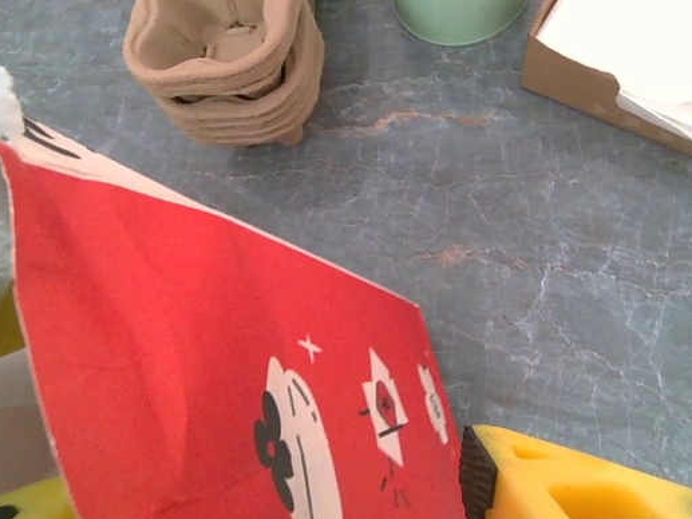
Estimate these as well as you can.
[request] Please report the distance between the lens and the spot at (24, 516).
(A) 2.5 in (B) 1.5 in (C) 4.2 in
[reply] (A)
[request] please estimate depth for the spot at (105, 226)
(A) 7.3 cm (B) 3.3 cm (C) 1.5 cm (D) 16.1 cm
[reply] (A)
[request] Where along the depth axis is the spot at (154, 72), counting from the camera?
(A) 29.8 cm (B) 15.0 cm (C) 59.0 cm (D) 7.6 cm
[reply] (A)
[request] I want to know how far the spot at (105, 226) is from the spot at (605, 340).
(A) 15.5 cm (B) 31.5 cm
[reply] (B)
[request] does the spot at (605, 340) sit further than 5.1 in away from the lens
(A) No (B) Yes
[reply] (B)
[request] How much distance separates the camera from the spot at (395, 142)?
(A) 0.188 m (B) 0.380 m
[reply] (B)
